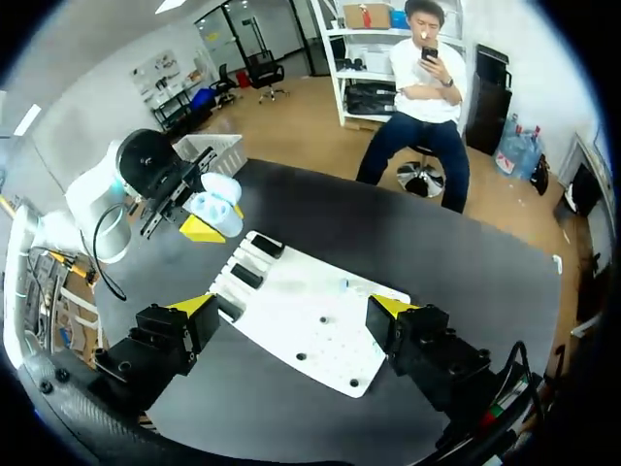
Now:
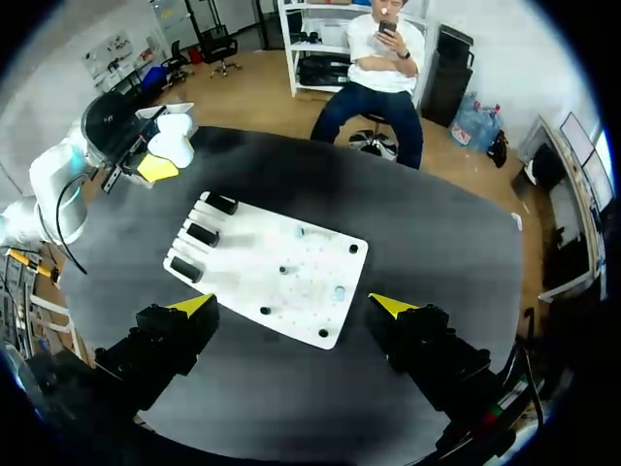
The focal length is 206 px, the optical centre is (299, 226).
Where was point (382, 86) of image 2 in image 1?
[428, 116]
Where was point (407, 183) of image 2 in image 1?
[449, 231]
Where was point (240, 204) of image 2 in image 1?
[286, 248]
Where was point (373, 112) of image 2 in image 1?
[420, 143]
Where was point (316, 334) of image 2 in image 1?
[347, 383]
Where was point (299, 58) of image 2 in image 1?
[345, 86]
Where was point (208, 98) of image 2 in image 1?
[256, 124]
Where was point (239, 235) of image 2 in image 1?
[283, 281]
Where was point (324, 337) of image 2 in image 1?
[354, 386]
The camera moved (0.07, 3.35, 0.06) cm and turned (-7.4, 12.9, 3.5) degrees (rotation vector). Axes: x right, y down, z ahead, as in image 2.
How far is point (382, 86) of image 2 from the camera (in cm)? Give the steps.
In image 1: (428, 116)
Lens distortion: too large to triangulate
Estimated depth ≈ 88.6 cm
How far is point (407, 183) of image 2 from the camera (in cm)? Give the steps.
In image 1: (449, 231)
Lens distortion: too large to triangulate
Estimated depth ≈ 33.3 cm
